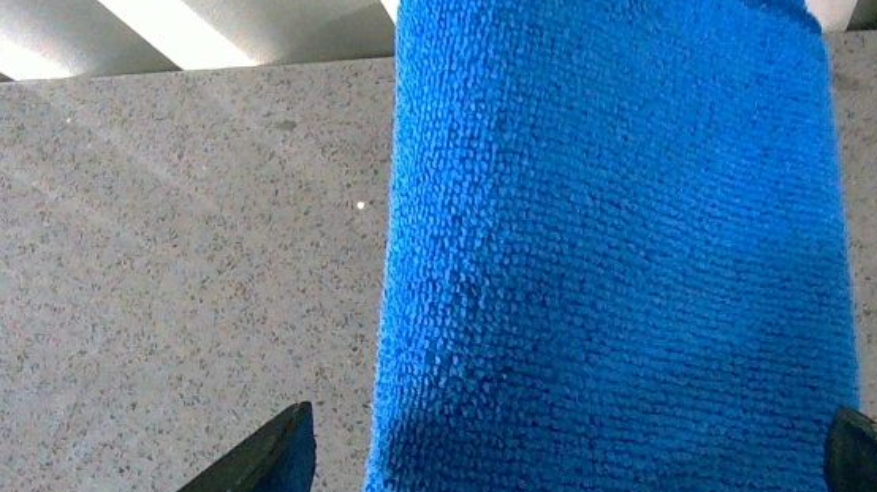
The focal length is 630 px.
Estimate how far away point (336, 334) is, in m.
0.309
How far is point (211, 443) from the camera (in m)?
0.307
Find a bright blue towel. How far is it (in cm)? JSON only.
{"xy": [618, 344], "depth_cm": 11.0}
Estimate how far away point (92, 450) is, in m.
0.324
